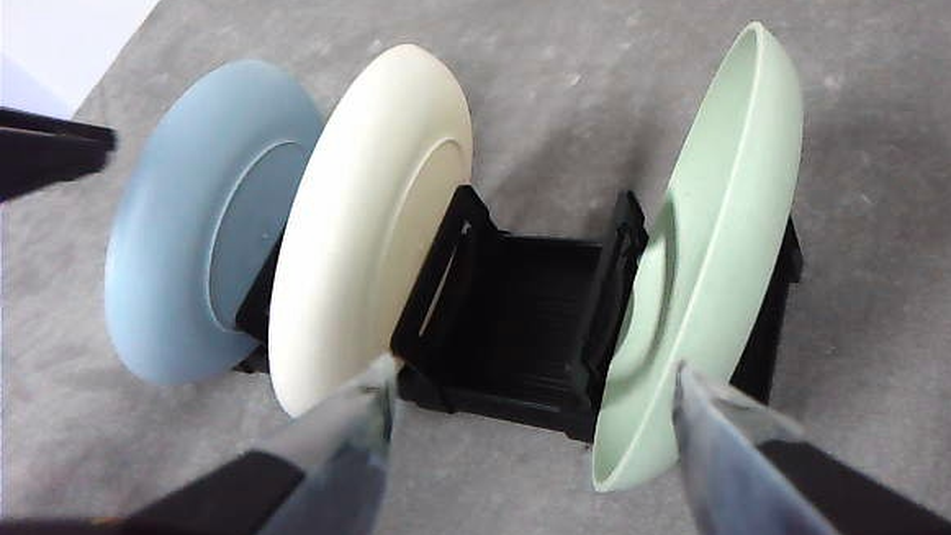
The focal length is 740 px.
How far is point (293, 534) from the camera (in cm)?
8.7
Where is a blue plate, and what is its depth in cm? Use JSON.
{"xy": [205, 205], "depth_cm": 38.1}
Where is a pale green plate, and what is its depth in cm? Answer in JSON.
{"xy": [707, 262], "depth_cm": 21.5}
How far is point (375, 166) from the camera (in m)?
0.307
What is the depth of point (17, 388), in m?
0.612
